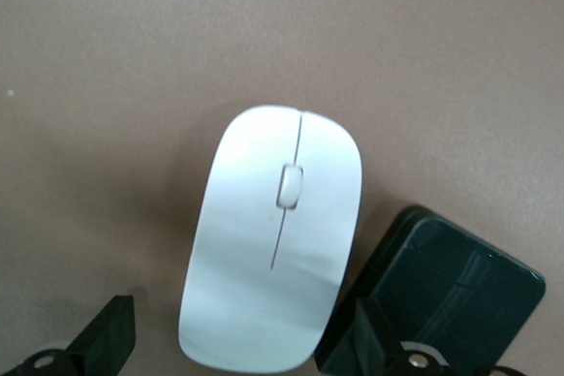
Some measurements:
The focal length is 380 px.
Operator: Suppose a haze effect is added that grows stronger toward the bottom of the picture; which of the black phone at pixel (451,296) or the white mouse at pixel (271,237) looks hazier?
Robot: The black phone.
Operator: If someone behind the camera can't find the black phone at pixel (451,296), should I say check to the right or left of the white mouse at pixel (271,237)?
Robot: Right.
